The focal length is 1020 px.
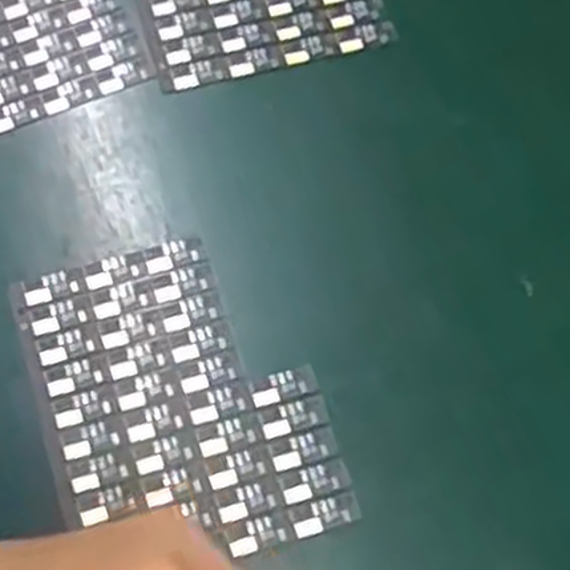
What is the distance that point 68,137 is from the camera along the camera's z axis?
335 mm

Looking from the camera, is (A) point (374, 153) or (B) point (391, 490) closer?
(B) point (391, 490)

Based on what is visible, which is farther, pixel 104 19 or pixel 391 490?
pixel 104 19

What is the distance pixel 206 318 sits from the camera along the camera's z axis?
0.322 m

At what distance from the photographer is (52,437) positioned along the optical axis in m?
0.303

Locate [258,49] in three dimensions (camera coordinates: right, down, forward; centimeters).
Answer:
(-0.9, -8.1, 35.4)

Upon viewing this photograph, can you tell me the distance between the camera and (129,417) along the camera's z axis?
30.8cm

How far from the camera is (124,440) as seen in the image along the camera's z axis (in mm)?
306

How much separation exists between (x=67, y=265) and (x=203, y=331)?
49 mm

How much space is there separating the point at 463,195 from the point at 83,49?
0.137m

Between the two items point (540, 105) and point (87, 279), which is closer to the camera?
point (87, 279)

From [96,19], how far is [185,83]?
0.128 ft

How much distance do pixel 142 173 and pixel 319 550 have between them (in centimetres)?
13.1

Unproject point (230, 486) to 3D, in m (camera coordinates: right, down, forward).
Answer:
(-0.016, 0.060, 0.305)

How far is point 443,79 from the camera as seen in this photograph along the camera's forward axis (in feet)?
1.164

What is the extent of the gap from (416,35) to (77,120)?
12.1 cm

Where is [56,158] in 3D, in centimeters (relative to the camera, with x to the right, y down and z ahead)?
(-7.5, -4.2, 33.2)

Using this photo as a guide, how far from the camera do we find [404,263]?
0.334 metres

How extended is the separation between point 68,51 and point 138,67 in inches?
0.99

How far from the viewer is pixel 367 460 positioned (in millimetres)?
313

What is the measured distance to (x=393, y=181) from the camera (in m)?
0.344
